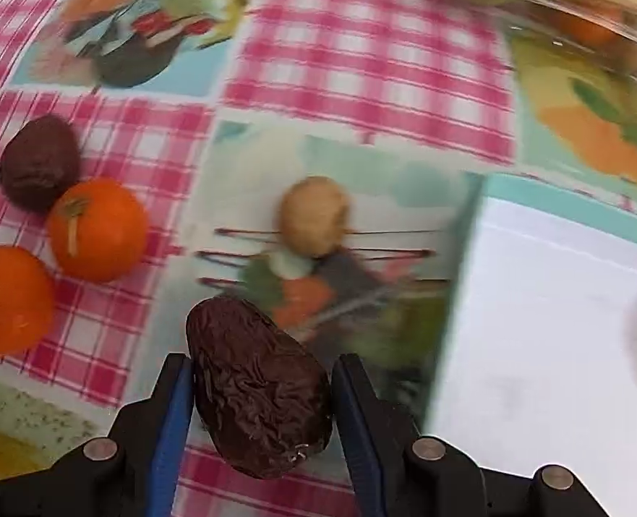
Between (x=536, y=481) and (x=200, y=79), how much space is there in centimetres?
18.3

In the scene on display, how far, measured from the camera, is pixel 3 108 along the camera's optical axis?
0.170 m

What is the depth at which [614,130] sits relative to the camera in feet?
0.591

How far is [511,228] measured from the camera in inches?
6.04

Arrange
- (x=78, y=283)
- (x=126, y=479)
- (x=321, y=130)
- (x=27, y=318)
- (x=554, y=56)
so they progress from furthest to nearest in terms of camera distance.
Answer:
(x=554, y=56), (x=321, y=130), (x=78, y=283), (x=27, y=318), (x=126, y=479)

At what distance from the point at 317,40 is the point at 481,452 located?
0.586 feet

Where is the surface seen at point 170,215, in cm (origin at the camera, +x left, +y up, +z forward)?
(5.4, 1.6, 15.7)

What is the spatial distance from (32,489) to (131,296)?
92mm

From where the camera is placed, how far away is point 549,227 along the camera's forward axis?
0.488 ft

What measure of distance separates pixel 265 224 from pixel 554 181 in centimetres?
12.0

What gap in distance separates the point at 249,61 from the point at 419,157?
84 millimetres

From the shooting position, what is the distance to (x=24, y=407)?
12.9 cm

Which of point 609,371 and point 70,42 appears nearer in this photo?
point 609,371

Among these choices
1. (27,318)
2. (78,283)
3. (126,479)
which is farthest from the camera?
(78,283)

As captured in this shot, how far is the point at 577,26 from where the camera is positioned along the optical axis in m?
0.194

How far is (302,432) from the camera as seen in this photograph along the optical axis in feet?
0.324

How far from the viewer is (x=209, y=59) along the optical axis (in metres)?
0.179

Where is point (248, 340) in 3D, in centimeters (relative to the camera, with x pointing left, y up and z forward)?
(1.8, -2.1, 11.2)

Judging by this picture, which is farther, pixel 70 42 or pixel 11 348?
pixel 70 42

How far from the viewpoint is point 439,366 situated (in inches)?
4.54

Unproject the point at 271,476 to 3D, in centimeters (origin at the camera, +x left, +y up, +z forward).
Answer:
(1.1, -5.5, 10.2)

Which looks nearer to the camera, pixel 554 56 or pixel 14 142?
pixel 14 142

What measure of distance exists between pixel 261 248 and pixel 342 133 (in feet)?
0.182
